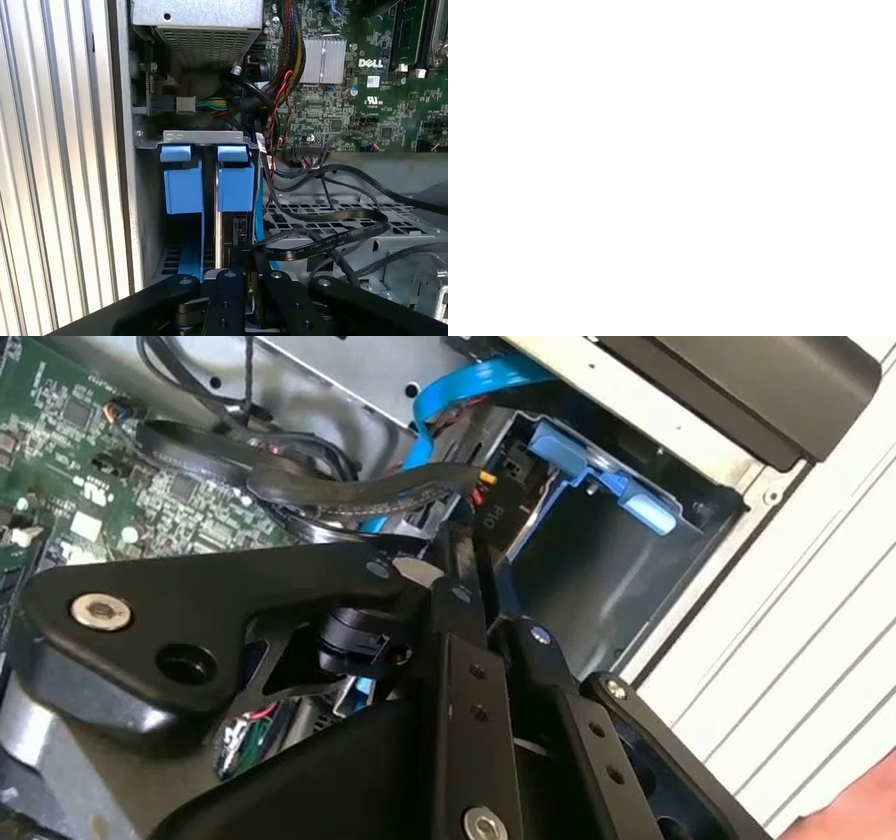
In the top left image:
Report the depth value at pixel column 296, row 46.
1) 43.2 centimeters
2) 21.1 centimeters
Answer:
2
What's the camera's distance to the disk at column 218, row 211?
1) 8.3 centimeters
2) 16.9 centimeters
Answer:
2
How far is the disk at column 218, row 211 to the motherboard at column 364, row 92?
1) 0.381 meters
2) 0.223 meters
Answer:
2
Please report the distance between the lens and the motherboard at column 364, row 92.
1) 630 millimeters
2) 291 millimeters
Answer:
2
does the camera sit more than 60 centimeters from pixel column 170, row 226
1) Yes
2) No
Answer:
2
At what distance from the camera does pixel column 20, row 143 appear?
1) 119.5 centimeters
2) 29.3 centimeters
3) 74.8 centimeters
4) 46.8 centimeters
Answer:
2
